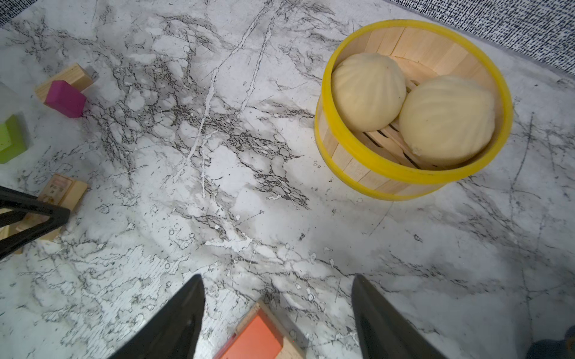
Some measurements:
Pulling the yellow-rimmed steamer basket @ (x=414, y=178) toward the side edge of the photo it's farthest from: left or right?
left
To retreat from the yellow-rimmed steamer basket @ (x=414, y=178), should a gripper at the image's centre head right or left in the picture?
left
